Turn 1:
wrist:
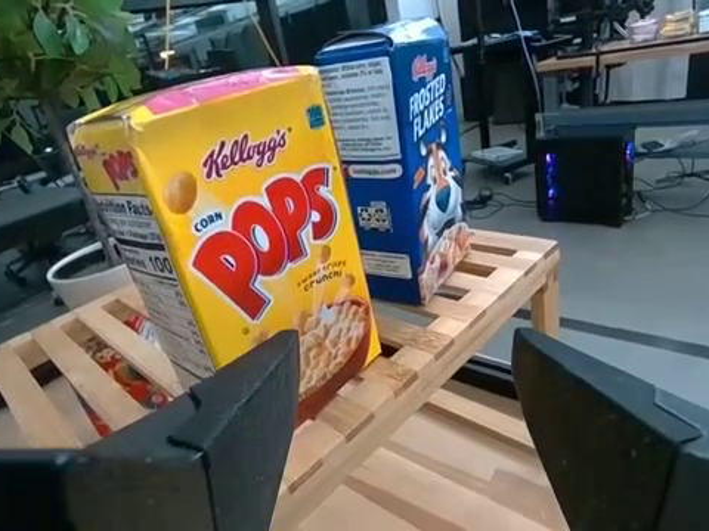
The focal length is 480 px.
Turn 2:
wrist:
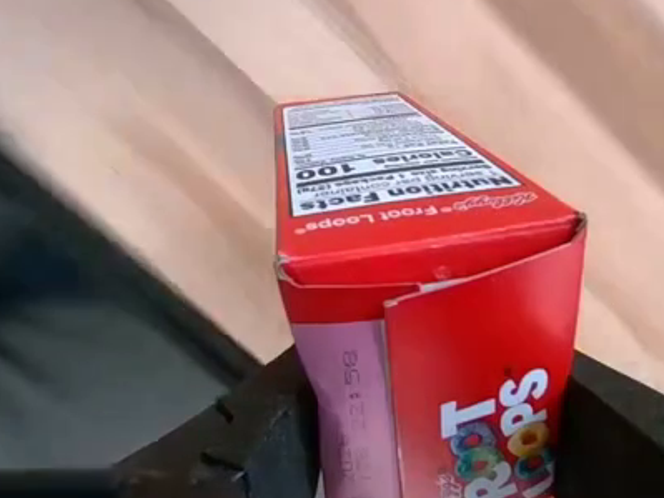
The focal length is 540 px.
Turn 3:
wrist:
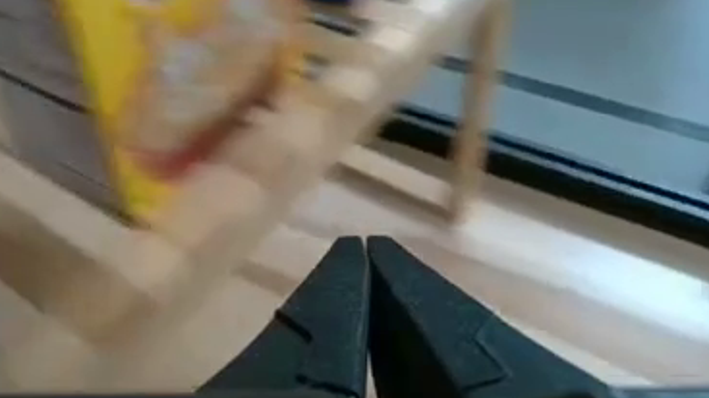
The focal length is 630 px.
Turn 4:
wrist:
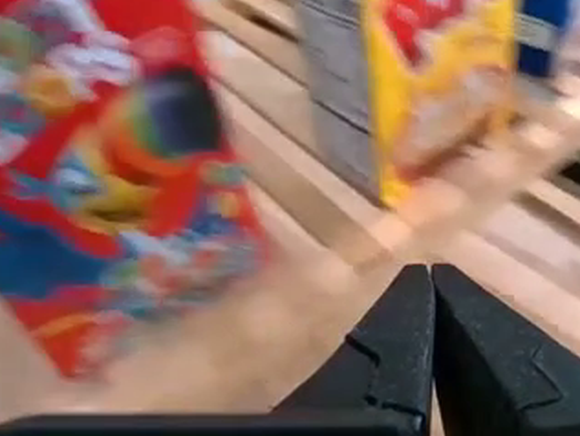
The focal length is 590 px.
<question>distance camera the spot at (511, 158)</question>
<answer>23.4 centimetres</answer>
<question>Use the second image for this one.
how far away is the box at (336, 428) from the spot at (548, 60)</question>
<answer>20.0 centimetres</answer>
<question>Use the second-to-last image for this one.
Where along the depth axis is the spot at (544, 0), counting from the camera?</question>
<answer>219.7 centimetres</answer>
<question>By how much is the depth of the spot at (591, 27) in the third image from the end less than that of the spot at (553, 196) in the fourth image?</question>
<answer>22.0 centimetres</answer>
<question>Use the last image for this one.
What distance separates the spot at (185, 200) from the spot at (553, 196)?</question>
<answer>35.0 centimetres</answer>
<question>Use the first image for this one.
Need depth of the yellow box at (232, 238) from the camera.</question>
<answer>15.3 centimetres</answer>
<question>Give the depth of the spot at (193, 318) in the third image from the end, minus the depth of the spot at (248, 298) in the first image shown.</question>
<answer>10.1 centimetres</answer>
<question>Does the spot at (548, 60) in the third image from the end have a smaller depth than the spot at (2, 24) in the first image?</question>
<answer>yes</answer>
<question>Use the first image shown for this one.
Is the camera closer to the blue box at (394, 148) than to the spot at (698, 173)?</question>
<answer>yes</answer>
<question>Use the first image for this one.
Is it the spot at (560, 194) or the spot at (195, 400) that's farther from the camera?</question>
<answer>the spot at (560, 194)</answer>
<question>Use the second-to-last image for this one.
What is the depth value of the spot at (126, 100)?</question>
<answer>12.6 centimetres</answer>
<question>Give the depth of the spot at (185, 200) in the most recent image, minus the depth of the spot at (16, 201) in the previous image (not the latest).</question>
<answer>2.4 centimetres</answer>
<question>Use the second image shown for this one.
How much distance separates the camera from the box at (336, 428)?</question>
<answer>7.6 centimetres</answer>
